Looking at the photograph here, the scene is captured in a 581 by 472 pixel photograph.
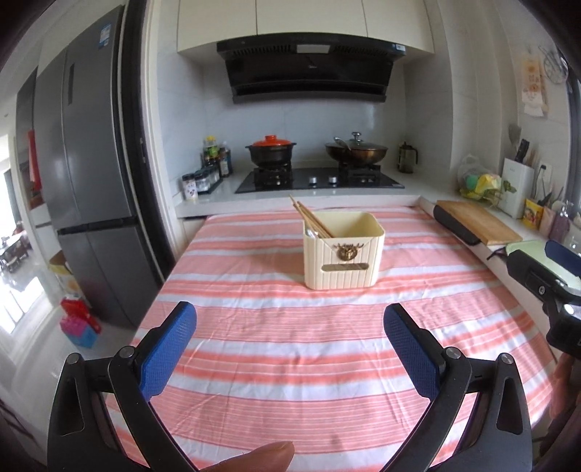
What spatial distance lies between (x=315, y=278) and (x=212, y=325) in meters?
0.224

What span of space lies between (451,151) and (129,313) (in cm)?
200.9

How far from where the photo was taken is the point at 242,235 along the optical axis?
69.8 cm

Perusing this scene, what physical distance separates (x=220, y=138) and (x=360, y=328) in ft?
4.247

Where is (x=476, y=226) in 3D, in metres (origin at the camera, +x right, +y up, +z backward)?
(0.581, 0.042, -0.510)

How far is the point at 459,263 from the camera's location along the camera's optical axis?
490 mm

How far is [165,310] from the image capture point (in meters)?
0.415

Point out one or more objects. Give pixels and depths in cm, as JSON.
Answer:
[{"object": "cream ribbed utensil holder", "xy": [343, 261], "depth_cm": 42.8}, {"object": "pink-and-white striped cloth", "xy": [291, 363], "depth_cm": 31.5}]

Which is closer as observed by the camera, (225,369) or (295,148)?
(225,369)

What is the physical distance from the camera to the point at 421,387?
6.3 cm

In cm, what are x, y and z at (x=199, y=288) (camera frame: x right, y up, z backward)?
(-20.5, -11.1, -47.7)

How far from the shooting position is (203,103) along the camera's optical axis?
1080 millimetres

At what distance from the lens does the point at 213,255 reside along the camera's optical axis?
599 millimetres

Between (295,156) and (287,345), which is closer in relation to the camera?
(287,345)

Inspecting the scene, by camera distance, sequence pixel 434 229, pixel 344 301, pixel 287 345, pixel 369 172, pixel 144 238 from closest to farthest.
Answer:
pixel 287 345 → pixel 344 301 → pixel 434 229 → pixel 144 238 → pixel 369 172

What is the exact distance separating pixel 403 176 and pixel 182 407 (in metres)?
1.330

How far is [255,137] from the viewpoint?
1.248 meters

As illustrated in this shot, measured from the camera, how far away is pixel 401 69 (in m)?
0.996
